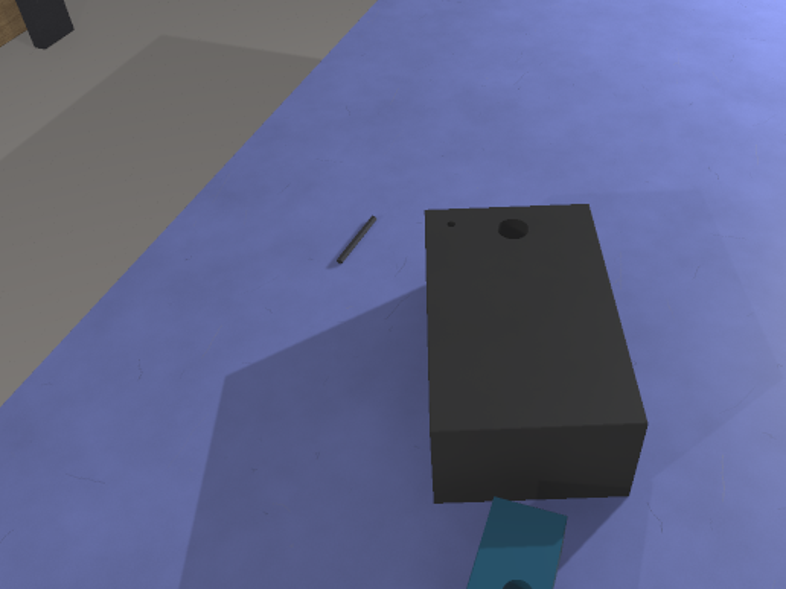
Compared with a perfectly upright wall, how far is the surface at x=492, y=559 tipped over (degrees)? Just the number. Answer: 90
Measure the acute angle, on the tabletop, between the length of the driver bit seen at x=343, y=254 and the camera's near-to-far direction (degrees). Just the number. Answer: 30
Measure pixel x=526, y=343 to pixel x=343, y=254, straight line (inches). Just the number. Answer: 7.5
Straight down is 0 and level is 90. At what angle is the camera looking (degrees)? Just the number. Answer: 46
